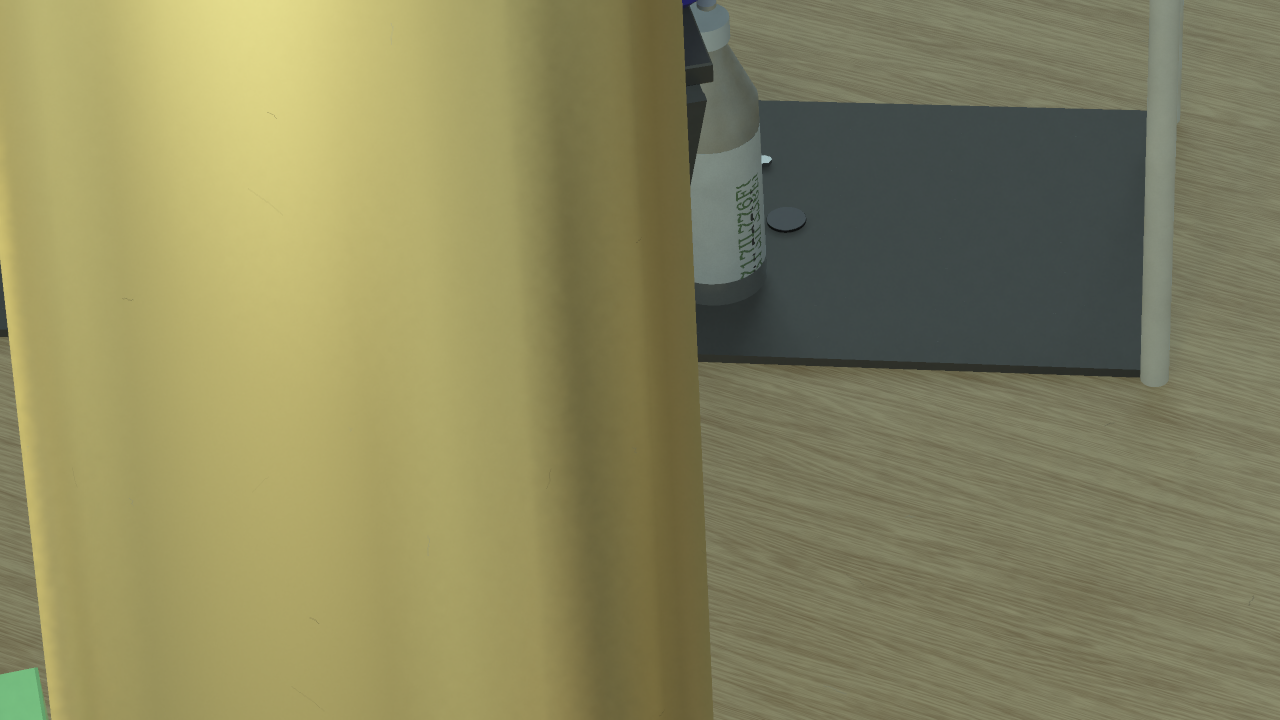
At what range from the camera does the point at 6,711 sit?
94.3cm

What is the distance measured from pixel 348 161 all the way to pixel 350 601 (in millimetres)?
51

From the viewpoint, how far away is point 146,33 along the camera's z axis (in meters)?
0.406

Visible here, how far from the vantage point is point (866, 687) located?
194.2 centimetres

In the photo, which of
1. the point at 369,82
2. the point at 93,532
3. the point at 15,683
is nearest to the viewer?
the point at 369,82

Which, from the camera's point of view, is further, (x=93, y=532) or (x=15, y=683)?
(x=15, y=683)

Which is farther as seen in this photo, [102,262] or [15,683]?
[15,683]

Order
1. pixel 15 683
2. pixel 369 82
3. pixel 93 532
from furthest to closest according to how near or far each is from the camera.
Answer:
pixel 15 683
pixel 93 532
pixel 369 82

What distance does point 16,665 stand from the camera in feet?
6.538

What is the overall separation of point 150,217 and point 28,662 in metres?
1.610

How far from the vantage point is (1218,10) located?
2400 mm

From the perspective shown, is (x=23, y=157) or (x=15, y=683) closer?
(x=23, y=157)

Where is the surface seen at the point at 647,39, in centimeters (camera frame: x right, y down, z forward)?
(0.1, -3.5, 42.7)

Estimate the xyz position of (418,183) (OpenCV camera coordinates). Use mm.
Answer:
(-23, -19, 410)

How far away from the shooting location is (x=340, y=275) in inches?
16.20

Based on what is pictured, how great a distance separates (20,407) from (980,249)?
5.870 feet

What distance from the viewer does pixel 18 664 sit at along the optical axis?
1993mm

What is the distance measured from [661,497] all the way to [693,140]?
523 mm

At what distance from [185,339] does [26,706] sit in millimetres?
543

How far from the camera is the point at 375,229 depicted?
1.346ft

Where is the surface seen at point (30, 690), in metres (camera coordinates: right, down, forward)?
(-0.148, 0.080, 0.948)

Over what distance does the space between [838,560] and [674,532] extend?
1.574m

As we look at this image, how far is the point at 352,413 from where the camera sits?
0.417m
